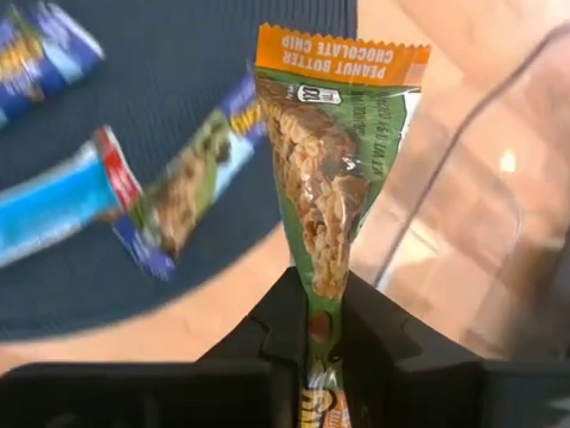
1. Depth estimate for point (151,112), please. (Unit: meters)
0.200 meters
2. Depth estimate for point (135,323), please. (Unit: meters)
0.204 meters
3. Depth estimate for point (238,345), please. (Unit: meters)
0.063 meters
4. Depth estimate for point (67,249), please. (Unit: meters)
0.188 meters
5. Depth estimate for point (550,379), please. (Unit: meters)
0.035 meters
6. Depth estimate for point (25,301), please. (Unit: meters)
0.183 meters
